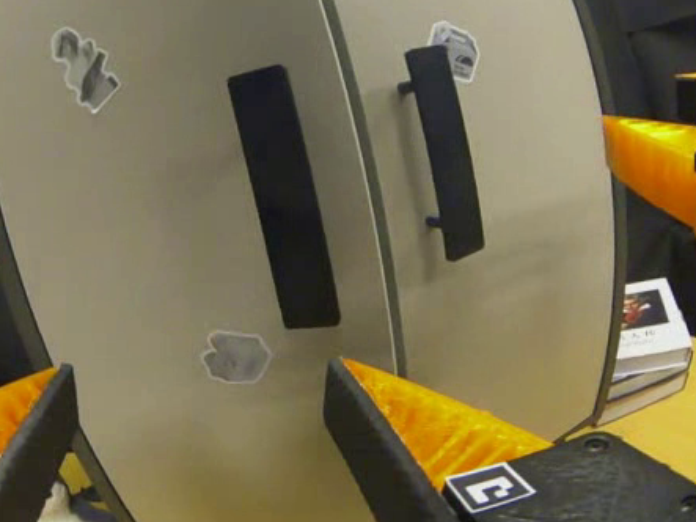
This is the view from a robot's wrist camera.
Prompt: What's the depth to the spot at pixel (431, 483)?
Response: 3.8 inches.

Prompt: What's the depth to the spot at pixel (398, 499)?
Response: 4.0 inches.

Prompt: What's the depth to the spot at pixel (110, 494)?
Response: 12.2 inches.

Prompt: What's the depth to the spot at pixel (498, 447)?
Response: 4.4 inches.

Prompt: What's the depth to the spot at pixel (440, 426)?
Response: 4.8 inches.

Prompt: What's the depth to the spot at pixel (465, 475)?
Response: 3.7 inches.

